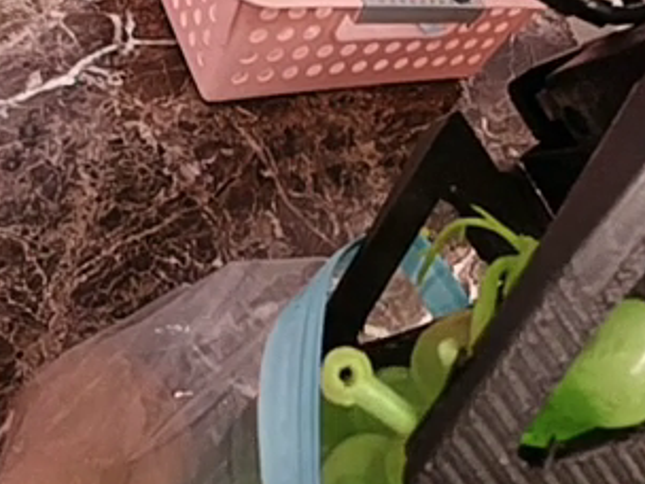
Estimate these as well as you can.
Checking: how far is pixel (126, 15) from my camera right now?
a) 39 cm
b) 79 cm
-> a
What's the distance to pixel (147, 223) from the camera position?
a) 66 cm
b) 262 cm
c) 33 cm
d) 131 cm
-> c
Would you say pixel (389, 211) or pixel (300, 41) is farther from the camera?
a) pixel (389, 211)
b) pixel (300, 41)
-> b
Now determine: pixel (223, 43) or pixel (463, 415), which is farther from the camera?
a) pixel (463, 415)
b) pixel (223, 43)
-> b
Find the distance between pixel (51, 68) and the camera.
a) 70 cm
b) 36 cm
c) 136 cm
d) 267 cm
-> b
